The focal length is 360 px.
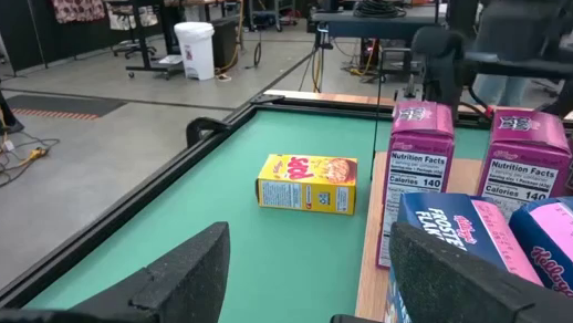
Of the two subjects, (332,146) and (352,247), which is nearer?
(352,247)

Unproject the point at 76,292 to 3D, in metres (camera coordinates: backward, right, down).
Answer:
(-0.340, -0.206, 0.129)

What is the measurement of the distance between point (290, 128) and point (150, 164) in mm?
1574

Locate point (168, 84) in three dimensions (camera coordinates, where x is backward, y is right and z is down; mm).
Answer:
(-3281, -1081, -702)

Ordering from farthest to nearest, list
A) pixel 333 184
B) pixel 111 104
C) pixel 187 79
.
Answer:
pixel 187 79
pixel 111 104
pixel 333 184

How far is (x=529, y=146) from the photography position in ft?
0.710

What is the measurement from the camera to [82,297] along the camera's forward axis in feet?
1.101

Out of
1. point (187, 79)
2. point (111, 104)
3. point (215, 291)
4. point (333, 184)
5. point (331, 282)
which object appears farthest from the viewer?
point (187, 79)

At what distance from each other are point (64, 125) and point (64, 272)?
2.641 metres

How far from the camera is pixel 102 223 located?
16.18 inches

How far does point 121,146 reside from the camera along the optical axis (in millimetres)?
2235

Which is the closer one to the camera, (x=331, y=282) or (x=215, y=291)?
(x=215, y=291)

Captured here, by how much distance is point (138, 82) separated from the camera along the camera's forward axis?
11.108 ft

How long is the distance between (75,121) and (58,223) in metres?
1.312

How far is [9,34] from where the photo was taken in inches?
135.27

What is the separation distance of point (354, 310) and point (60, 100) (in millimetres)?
3454

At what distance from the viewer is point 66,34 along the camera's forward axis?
387.6 cm

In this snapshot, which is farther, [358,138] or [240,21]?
[240,21]

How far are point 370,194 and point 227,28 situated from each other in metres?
3.441

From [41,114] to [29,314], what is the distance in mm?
3394

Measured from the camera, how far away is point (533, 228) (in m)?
0.155

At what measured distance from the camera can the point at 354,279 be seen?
1.145 feet

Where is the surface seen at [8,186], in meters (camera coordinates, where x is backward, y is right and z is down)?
(-1.879, -1.504, 0.135)
